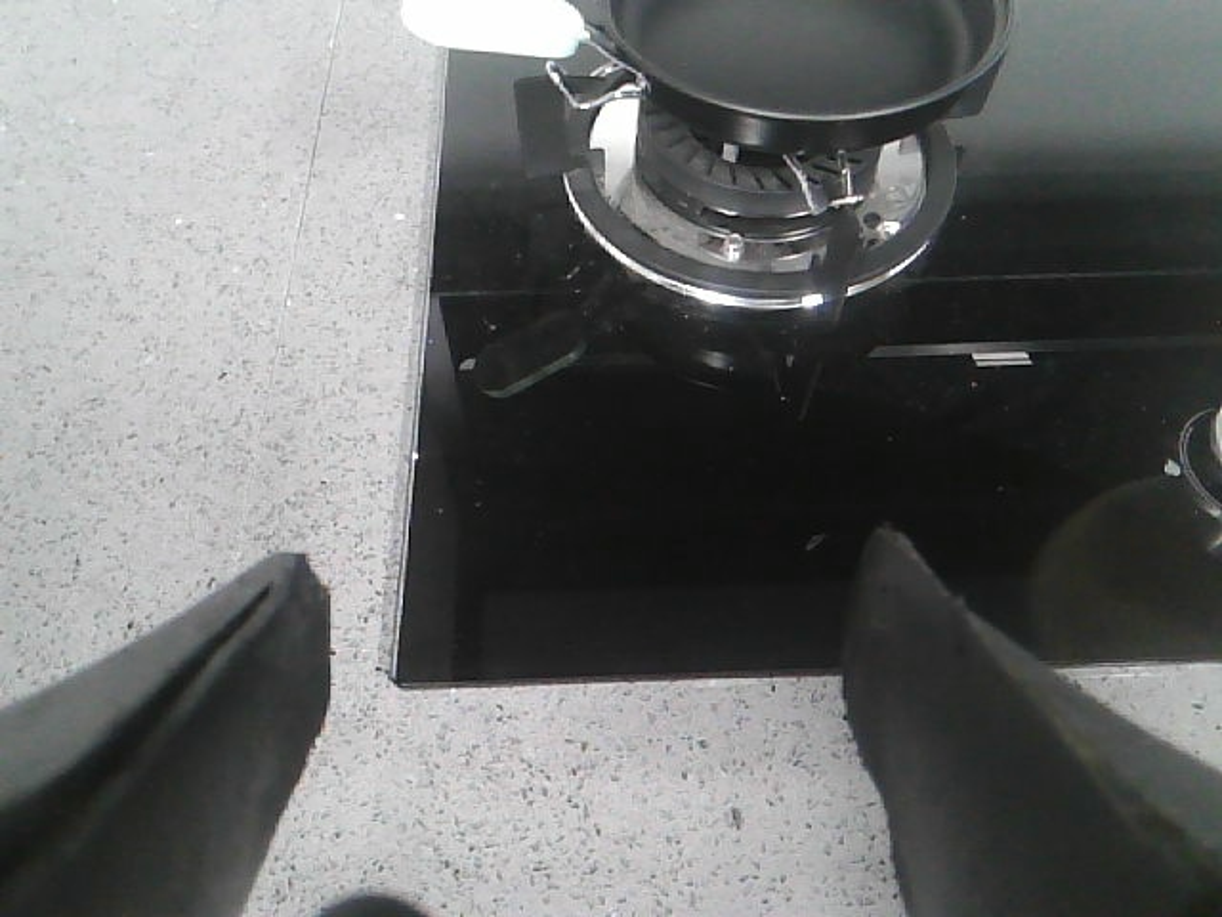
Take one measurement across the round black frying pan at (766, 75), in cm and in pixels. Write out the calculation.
Physical span ~ 12.8 cm
Edges: (646, 76), (991, 76)
Span in the image = 991 - 646 = 345 px
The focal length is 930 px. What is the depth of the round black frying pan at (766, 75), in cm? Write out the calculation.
Distance = focal length * physical span / span in the image = 930 * 12.8 / 345 = 34.5 cm
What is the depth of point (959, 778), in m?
0.088
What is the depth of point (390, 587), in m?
0.328
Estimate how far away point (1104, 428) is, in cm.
36.2
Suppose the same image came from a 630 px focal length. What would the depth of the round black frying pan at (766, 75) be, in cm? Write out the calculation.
Distance = focal length * physical span / span in the image = 630 * 12.8 / 345 = 23.4 cm
